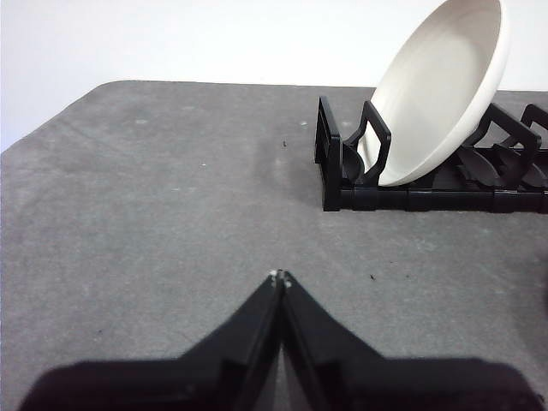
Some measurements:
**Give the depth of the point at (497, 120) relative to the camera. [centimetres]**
It's 41.2 cm away.

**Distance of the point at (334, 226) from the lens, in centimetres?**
35.5 cm, roughly.

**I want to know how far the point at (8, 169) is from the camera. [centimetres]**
Depth: 43.0 cm.

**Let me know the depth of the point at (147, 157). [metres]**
Estimated at 0.463 m.

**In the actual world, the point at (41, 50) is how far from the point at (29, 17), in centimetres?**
approx 5.6 cm

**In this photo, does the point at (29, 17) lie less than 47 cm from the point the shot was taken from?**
no

